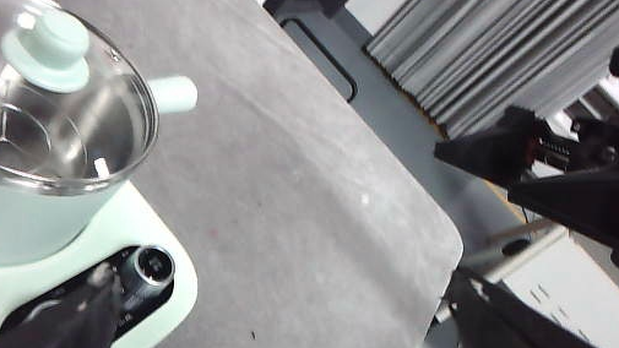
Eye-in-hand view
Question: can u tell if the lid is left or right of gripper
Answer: Left

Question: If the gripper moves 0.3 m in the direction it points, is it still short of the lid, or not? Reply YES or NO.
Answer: NO

